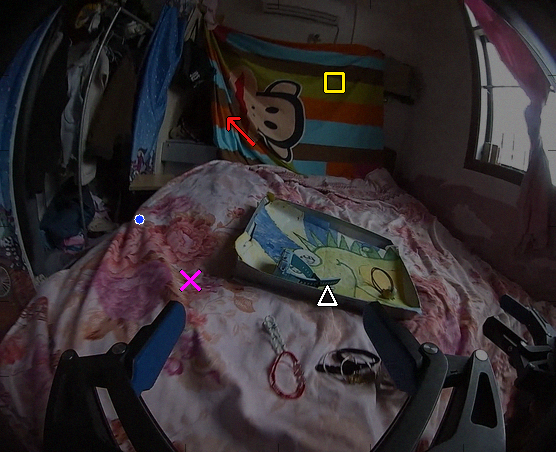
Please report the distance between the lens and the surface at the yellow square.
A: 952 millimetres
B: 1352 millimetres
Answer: B
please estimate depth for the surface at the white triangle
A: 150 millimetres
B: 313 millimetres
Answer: B
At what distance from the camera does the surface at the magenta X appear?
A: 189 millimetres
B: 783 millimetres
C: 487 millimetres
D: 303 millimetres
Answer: D
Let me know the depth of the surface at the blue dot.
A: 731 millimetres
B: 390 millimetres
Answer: B
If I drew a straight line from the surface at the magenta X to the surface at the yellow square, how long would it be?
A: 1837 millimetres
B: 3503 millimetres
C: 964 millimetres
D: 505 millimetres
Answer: A
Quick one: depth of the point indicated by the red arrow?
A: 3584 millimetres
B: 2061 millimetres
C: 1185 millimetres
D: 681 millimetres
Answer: C
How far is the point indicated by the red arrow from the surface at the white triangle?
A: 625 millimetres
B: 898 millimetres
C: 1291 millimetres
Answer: C
